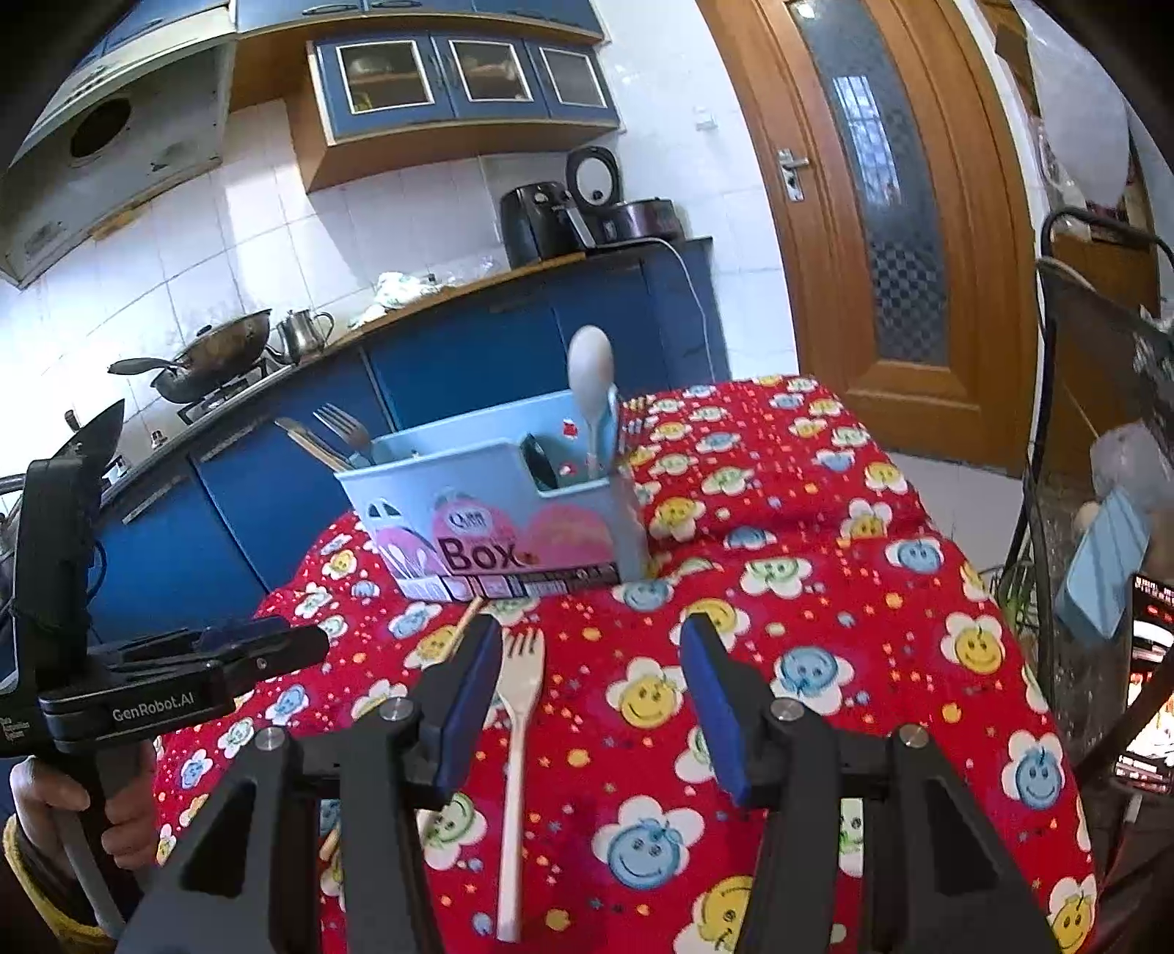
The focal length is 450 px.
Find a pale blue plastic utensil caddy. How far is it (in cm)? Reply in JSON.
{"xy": [454, 511], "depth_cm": 26.0}
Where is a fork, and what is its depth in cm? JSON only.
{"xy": [332, 415], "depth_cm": 29.8}
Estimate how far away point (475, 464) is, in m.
0.238
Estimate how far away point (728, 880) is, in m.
0.109
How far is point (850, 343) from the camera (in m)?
1.217
